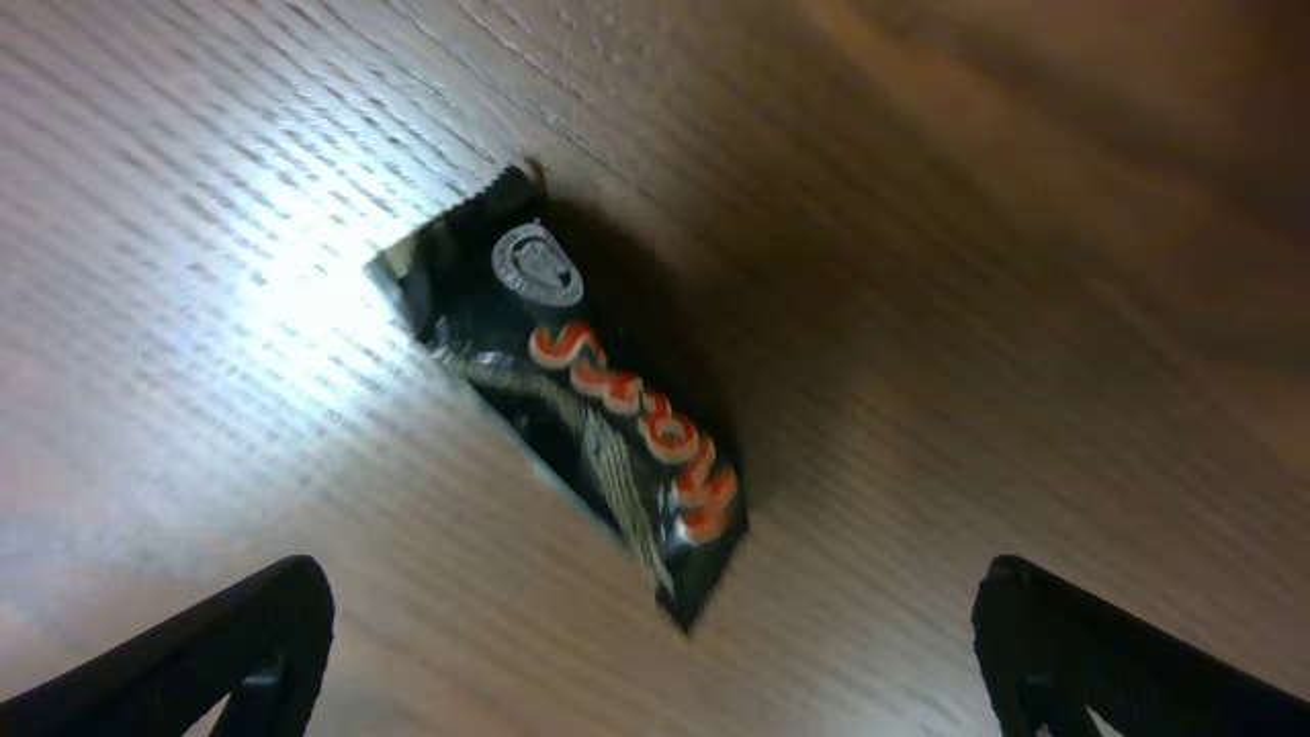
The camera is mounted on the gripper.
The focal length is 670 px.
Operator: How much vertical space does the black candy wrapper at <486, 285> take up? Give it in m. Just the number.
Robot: 0.027
